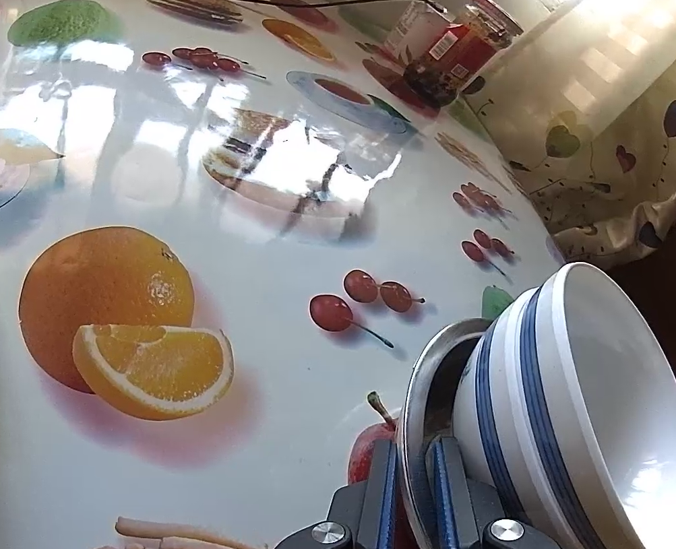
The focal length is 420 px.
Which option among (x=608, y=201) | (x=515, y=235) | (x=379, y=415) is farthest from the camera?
(x=608, y=201)

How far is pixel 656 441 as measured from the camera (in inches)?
4.69

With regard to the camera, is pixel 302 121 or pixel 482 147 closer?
pixel 302 121

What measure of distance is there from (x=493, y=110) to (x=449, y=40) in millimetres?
215

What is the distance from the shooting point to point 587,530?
0.07m

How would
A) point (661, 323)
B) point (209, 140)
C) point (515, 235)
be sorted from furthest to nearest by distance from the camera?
point (661, 323) > point (515, 235) > point (209, 140)

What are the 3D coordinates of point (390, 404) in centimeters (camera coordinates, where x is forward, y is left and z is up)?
(16.1, -2.1, -5.3)

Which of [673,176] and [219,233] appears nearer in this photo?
[219,233]

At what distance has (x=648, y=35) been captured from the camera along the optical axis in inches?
15.10

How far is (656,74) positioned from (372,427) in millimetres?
610

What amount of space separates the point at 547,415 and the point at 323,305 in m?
0.11

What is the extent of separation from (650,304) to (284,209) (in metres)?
0.97

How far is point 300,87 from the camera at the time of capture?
283mm

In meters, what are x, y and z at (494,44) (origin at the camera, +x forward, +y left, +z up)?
(0.363, -0.147, 0.247)

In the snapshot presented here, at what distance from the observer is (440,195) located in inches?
11.62

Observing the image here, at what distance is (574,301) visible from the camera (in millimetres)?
134

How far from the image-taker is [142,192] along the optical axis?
15.8 cm

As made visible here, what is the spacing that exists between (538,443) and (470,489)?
20 millimetres

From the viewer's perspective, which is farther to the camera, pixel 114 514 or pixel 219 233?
pixel 219 233

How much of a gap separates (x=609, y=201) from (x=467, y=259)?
49.5 cm

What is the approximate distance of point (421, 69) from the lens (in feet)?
1.32

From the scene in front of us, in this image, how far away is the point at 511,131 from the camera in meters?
0.55

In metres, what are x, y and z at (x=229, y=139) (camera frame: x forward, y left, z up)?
(0.205, 0.058, 0.072)
